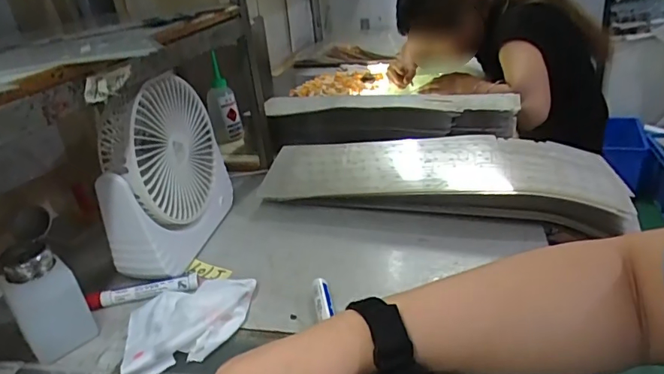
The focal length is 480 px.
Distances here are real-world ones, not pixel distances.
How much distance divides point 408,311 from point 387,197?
265mm

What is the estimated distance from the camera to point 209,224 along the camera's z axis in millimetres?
588

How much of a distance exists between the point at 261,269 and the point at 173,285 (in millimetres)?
94

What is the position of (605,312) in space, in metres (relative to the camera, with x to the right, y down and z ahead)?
(0.186, 0.086, 0.324)

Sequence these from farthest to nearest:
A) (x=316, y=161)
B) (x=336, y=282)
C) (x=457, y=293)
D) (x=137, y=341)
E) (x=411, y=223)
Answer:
(x=316, y=161) > (x=411, y=223) > (x=336, y=282) > (x=137, y=341) > (x=457, y=293)

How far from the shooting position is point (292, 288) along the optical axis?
0.492 meters

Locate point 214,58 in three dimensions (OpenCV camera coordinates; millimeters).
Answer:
(-203, -221, 820)

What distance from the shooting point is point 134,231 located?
0.484 m

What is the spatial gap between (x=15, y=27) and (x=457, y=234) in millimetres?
629

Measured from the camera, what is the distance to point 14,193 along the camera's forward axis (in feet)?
2.142

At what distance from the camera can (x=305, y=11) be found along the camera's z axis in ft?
5.393

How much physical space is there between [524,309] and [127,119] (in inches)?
14.93

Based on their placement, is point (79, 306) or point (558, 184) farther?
point (558, 184)

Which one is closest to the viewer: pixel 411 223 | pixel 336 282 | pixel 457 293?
pixel 457 293

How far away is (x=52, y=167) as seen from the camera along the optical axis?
69.4cm

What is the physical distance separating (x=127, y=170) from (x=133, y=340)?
0.527 feet

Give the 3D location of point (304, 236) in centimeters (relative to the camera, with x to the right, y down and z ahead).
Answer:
(-3.4, 6.1, 58.2)

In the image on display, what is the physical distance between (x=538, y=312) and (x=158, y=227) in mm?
370

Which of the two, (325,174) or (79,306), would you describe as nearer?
(79,306)

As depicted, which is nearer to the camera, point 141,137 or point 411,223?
point 141,137

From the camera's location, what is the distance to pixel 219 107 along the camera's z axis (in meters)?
0.888

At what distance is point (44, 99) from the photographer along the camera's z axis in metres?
0.334

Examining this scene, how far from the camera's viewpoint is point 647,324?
1.088 feet
